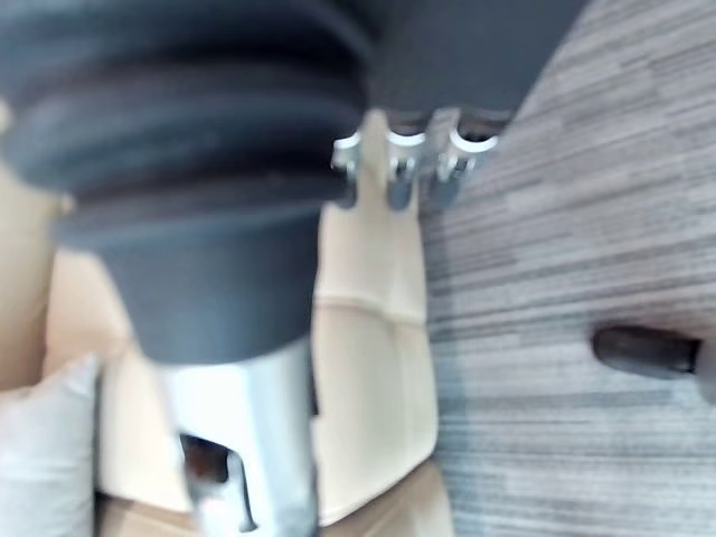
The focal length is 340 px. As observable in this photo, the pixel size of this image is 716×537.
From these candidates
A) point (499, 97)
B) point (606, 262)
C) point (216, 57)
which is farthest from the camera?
point (606, 262)

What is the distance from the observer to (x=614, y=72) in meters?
0.561

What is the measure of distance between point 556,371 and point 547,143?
15.88 inches

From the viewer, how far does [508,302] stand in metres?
0.619

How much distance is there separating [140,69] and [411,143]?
0.106m

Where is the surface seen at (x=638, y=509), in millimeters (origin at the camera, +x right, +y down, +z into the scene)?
(440, 347, 499)

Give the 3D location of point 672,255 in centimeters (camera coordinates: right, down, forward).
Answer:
(48.2, -3.8, 49.5)

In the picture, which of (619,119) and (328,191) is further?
(619,119)

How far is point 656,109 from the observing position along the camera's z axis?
20.53 inches

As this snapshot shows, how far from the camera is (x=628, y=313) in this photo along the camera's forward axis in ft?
1.726

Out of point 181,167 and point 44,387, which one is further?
point 44,387

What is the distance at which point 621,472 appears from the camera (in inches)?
20.39

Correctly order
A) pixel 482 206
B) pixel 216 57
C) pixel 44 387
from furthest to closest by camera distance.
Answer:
1. pixel 482 206
2. pixel 44 387
3. pixel 216 57

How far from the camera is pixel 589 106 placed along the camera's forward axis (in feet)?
1.886

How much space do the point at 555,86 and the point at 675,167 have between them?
9.51 inches

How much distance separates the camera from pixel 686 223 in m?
0.487

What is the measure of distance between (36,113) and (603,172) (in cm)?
70.3

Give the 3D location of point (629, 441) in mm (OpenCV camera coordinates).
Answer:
(436, 249, 518)

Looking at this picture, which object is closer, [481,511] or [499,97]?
[499,97]

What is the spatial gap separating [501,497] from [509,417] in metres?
0.138

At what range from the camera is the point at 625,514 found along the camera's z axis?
50.7 centimetres

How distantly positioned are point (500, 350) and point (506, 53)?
628 mm

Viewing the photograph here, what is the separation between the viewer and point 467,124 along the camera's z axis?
0.109m
